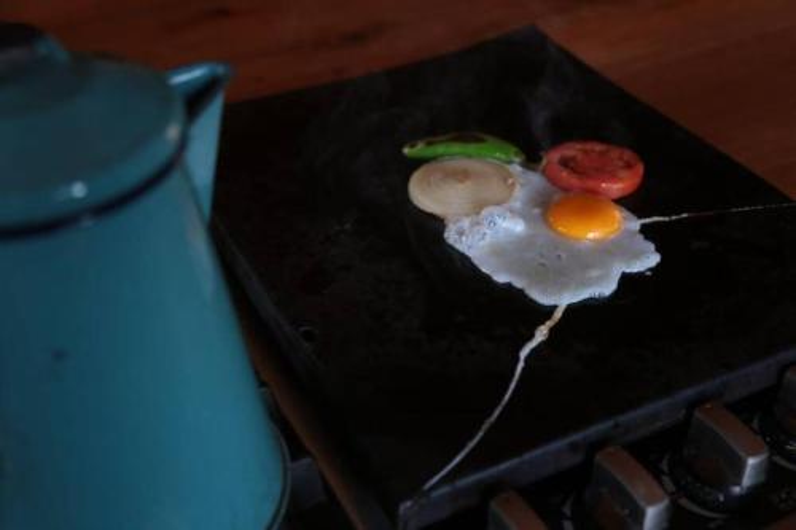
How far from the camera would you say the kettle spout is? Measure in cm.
About 65.6 cm
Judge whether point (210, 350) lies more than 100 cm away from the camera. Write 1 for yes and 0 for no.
0
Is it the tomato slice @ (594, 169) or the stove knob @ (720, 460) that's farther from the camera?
The tomato slice
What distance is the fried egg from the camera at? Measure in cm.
About 86.0 cm
